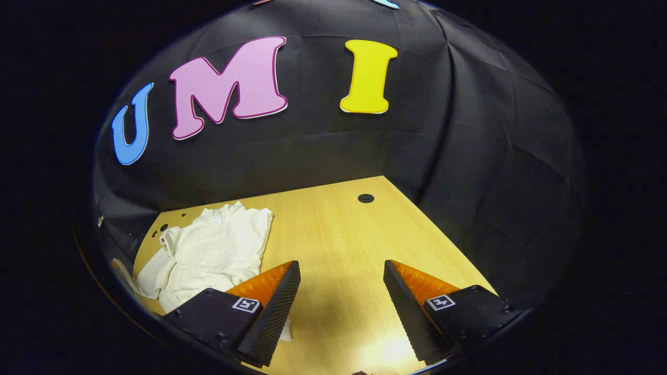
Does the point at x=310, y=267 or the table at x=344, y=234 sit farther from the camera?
The table at x=344, y=234

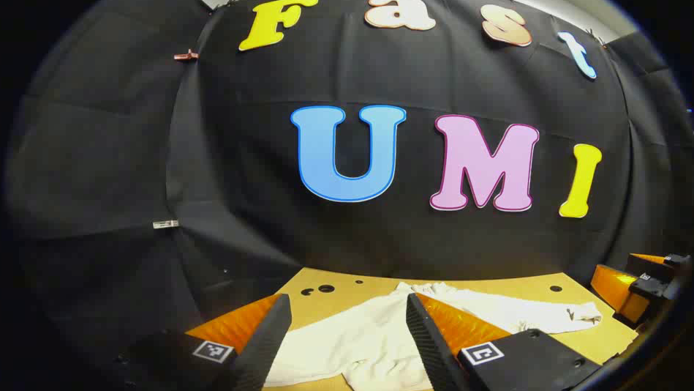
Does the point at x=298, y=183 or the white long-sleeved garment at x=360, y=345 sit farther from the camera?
The point at x=298, y=183

